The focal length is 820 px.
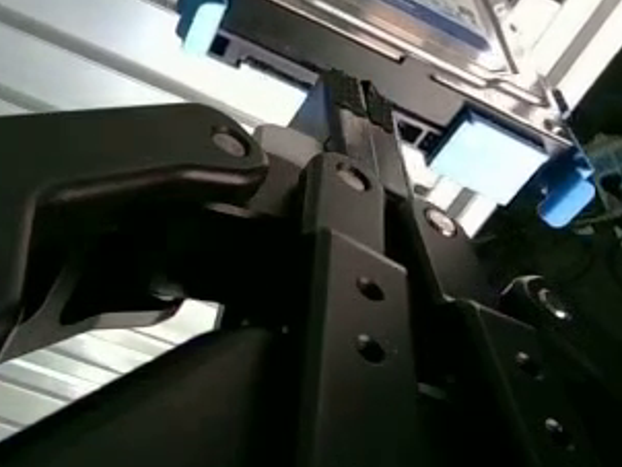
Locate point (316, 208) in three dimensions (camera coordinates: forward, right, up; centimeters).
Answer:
(11.1, 0.1, 0.3)

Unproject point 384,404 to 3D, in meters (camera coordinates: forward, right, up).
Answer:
(0.080, 0.007, -0.016)

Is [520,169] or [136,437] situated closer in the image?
[136,437]

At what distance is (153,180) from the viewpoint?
0.329 ft

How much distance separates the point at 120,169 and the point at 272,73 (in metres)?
0.12

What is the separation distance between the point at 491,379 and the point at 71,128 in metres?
0.06

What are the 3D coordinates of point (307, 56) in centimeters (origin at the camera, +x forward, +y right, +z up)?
(20.4, -0.1, 4.5)

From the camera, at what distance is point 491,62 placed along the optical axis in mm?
230

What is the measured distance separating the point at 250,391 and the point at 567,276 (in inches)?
60.63

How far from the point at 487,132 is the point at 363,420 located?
149 mm

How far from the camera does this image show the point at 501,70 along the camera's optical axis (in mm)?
231

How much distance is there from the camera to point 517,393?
0.09m

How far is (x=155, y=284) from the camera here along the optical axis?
10.9cm

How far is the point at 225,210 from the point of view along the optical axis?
11.1 centimetres

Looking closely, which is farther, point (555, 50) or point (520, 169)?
point (555, 50)

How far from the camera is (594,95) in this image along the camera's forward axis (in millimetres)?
1307

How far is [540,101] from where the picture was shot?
0.23 metres

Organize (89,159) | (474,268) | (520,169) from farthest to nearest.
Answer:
(520,169) → (474,268) → (89,159)

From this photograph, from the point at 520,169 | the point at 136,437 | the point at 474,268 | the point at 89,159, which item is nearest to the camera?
the point at 136,437

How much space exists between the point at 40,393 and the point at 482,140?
0.40 metres

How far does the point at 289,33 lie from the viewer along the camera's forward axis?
200mm

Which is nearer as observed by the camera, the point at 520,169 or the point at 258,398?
the point at 258,398

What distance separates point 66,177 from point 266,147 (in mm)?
46
